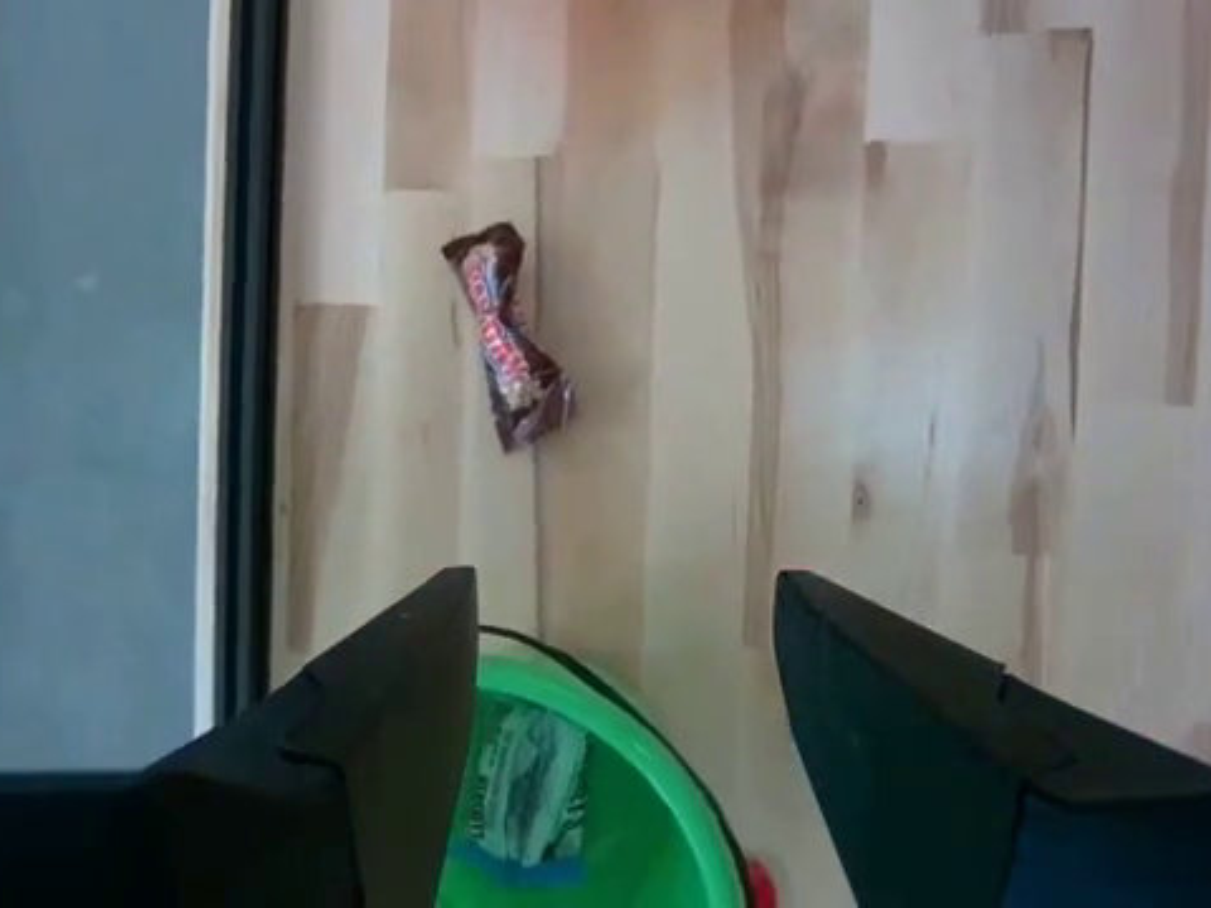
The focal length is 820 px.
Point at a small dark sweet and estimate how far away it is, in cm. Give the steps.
Position in the image: (528, 382)
Edge pixels: (480, 232), (542, 434)
Size in pixels = √((542 - 480)² + (434 - 232)²) = 211 px
Real size ≈ 9.4 cm
Depth = focal length × real size / size in pixels = 820 × 9.4 / 211 = 36.5 cm
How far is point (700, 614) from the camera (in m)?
0.365
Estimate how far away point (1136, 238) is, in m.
0.329
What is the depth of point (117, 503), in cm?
136.0
